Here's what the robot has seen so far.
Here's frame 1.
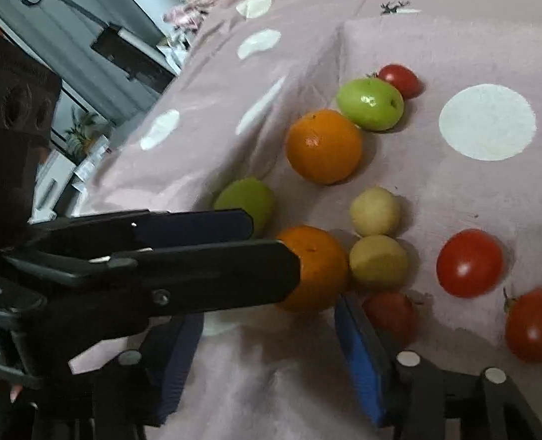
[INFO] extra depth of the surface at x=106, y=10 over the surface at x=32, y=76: 1033 millimetres.
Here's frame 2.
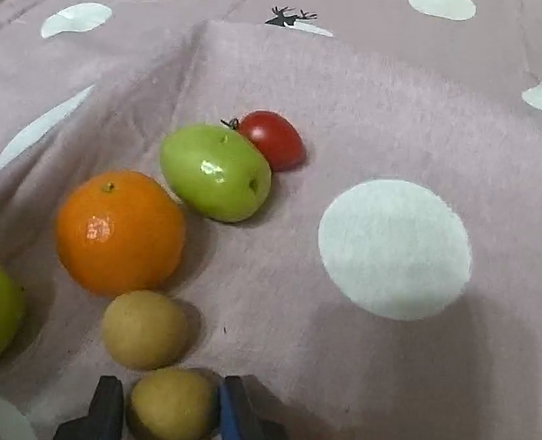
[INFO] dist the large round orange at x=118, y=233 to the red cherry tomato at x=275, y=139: 83 millimetres.
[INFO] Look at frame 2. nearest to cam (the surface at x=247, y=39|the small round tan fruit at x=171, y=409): The small round tan fruit at x=171, y=409.
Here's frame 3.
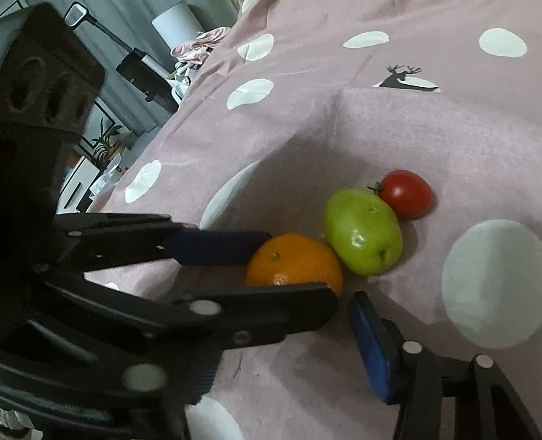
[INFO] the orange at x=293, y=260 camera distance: 108 millimetres.
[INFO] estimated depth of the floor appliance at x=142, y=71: 983 millimetres.
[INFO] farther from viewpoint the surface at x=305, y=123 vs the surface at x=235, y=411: The surface at x=305, y=123.
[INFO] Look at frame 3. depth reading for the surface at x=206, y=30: 889 millimetres.
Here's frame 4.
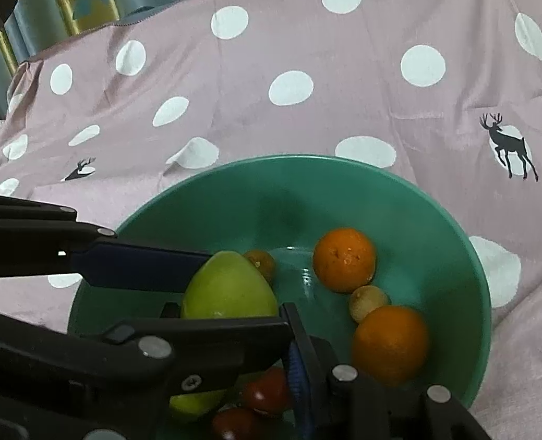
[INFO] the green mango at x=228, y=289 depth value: 103 millimetres.
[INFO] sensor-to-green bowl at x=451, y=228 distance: 147 millimetres.
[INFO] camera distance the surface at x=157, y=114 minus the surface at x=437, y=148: 173 millimetres.
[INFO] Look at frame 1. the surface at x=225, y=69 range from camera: 390 millimetres.
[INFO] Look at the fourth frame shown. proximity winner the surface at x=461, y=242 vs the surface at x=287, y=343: The surface at x=287, y=343.
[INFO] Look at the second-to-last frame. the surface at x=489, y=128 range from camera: 108 millimetres.
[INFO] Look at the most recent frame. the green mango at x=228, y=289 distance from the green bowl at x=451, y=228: 118 millimetres.
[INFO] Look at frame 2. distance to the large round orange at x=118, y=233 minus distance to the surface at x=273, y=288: -27 millimetres.
